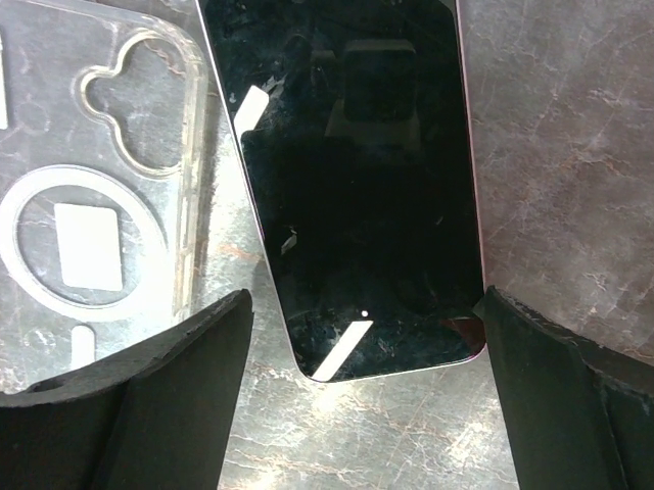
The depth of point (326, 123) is 13.7 cm.
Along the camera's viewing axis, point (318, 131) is 13.8 cm out.
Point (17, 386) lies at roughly 18.0 cm from the camera.
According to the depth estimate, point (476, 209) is 14.2 cm from the camera.
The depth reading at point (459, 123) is 13.4 cm.
